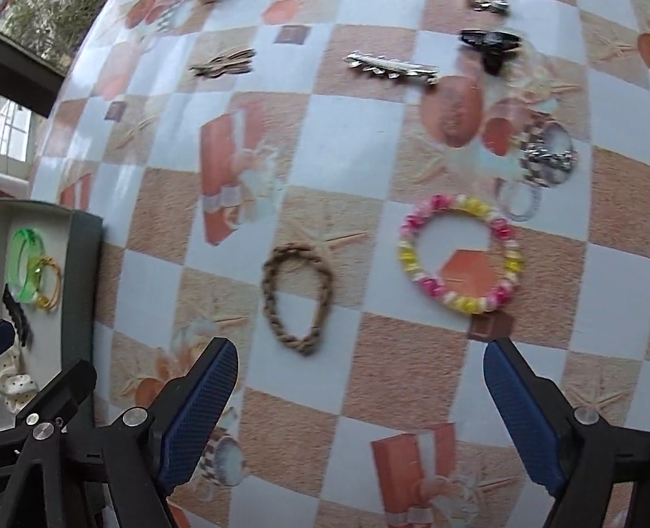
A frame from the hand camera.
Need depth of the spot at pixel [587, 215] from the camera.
17.4 centimetres
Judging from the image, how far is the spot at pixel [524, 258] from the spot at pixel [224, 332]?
19.2 centimetres
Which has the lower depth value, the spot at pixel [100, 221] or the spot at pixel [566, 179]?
the spot at pixel [566, 179]
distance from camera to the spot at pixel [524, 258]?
18.4 centimetres
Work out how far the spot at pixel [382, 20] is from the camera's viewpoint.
21.7 centimetres
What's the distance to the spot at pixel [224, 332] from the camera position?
22.7 centimetres
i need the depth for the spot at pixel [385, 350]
20.1 centimetres
